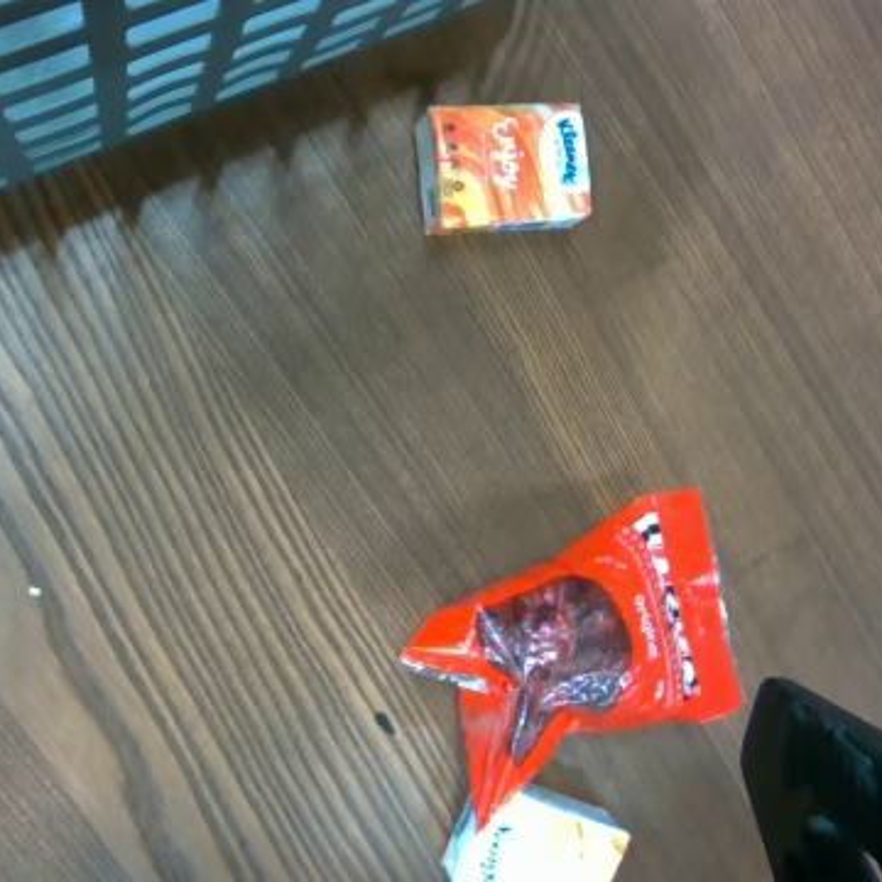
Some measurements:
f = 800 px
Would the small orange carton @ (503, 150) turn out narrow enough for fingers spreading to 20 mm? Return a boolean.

false

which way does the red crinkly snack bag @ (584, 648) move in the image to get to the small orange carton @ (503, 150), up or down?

up

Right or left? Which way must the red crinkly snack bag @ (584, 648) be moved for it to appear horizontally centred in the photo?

left

